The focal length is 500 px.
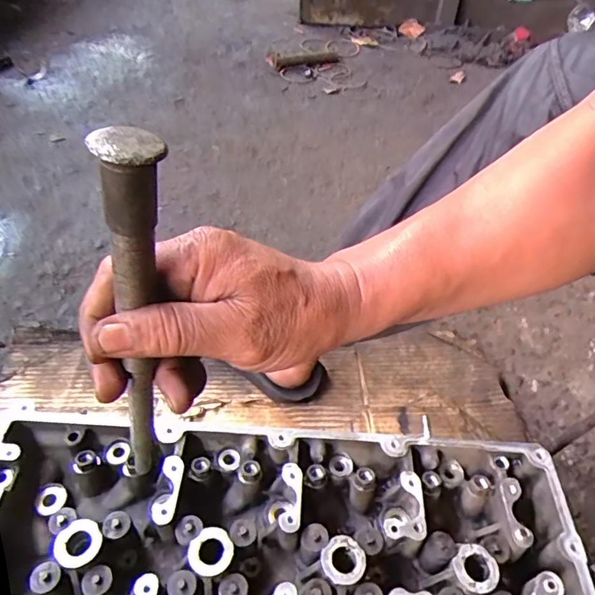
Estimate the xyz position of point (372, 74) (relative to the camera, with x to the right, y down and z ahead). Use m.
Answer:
(0.209, -0.619, 1.394)

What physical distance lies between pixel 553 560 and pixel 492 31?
1526 millimetres

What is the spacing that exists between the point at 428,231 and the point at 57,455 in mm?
406

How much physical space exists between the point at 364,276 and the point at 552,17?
5.492 ft

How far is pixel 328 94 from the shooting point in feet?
4.184

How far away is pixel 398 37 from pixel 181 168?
0.999 metres

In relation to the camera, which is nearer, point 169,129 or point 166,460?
point 166,460

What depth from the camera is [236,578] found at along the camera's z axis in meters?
0.392

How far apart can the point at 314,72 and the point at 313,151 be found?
42.5 centimetres

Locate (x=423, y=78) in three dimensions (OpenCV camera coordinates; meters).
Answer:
(0.338, -0.585, 1.344)

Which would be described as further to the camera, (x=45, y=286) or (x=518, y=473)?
(x=45, y=286)

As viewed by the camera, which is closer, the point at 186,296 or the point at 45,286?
the point at 186,296

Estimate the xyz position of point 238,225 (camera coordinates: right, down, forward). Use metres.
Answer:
(-0.100, -0.123, 0.856)

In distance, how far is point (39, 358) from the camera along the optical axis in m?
0.650

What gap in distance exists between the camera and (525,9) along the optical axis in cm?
151.3

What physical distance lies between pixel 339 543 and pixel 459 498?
5.47 inches

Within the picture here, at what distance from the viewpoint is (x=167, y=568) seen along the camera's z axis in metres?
0.429

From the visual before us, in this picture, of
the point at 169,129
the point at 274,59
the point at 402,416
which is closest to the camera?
the point at 402,416

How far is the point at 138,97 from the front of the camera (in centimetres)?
109.0

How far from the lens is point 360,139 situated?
1105 mm

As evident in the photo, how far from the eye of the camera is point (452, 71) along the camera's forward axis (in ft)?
4.528

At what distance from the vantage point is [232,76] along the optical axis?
4.257 ft

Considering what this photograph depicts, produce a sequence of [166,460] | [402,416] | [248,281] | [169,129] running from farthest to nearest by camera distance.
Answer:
[169,129], [402,416], [166,460], [248,281]
